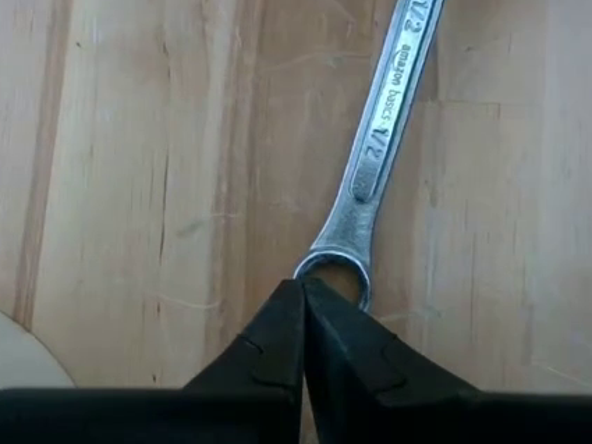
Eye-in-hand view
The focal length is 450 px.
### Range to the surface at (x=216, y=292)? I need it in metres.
0.108 metres

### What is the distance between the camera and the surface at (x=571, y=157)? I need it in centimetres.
10.6 centimetres

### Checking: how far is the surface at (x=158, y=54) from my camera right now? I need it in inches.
4.3 inches

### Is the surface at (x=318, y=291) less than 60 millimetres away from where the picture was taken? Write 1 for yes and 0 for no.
0

